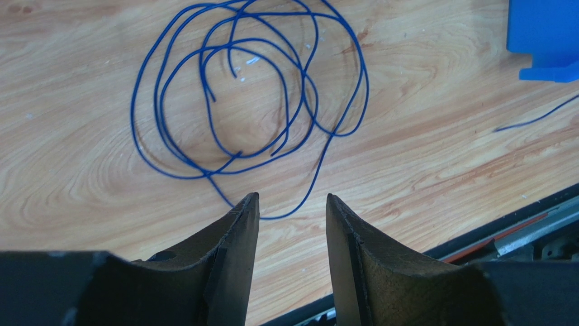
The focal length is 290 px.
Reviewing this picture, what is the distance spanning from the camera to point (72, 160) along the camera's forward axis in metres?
0.180

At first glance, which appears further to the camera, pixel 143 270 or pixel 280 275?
pixel 280 275

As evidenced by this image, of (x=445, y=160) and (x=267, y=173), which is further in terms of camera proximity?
(x=445, y=160)

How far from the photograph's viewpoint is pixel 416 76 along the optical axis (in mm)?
223

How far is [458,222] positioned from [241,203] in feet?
0.800

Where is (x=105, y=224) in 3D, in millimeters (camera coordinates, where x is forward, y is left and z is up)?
(198, 128, -40)

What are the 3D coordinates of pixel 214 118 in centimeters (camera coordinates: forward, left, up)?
(19.4, 5.3, 3.1)

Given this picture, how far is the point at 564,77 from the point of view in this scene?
19.2cm

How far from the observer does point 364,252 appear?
7.7 centimetres

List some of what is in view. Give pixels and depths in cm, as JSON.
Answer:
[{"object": "black base rail", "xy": [516, 230], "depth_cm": 31.6}]

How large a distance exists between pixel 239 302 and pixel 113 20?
16.6cm

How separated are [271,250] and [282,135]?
9.5 cm

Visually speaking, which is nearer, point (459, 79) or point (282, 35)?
point (282, 35)

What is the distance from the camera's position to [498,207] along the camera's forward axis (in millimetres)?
291

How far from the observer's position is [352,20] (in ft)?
0.647

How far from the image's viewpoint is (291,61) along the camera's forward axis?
19.4cm

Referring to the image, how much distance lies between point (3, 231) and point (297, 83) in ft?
0.688

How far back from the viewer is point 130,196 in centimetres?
19.6
